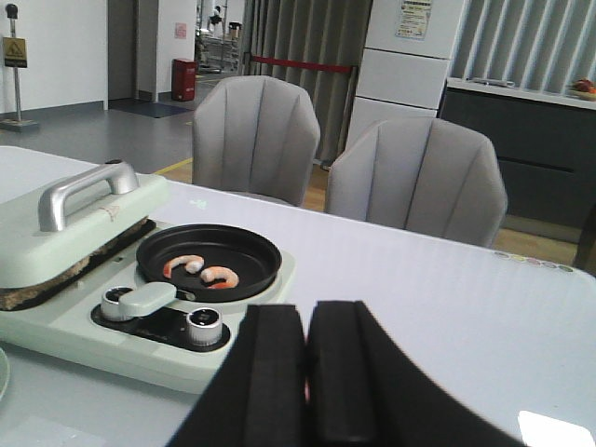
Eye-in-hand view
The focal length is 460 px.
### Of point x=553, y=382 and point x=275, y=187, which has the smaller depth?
Point x=553, y=382

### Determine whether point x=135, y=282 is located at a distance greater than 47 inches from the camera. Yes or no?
No

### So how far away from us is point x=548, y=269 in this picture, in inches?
32.3 inches

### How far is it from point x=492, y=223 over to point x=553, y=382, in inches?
27.6 inches

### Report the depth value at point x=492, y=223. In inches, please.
46.2 inches

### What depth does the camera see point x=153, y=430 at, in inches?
15.3 inches

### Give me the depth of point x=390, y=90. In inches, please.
125.5 inches

